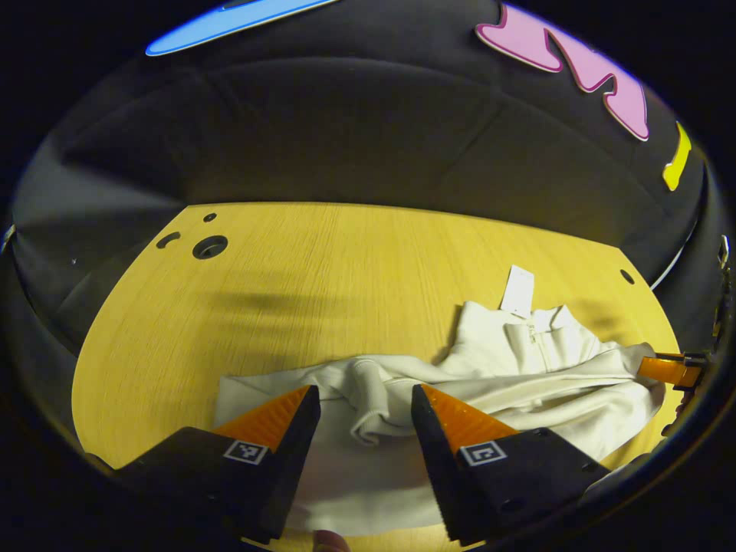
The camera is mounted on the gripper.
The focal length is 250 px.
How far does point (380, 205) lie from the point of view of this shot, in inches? 15.3
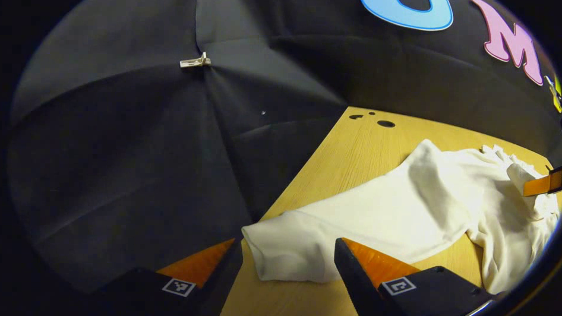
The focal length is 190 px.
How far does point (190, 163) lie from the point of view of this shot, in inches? 21.1
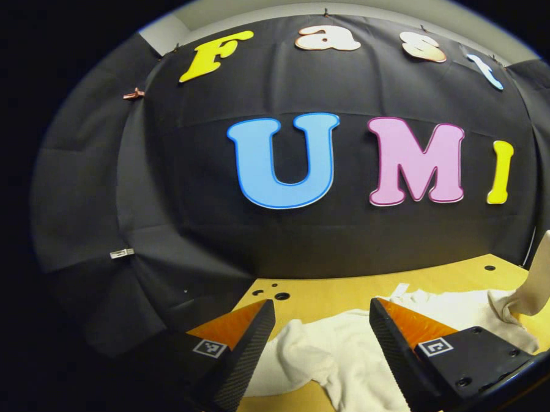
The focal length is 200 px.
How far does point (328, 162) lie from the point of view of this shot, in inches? 21.5
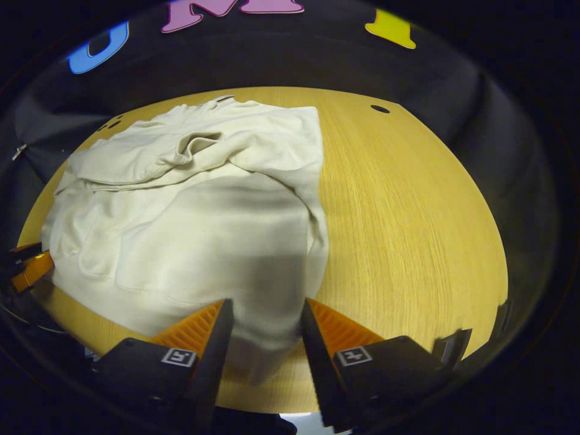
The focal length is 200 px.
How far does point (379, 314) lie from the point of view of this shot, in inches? 5.6
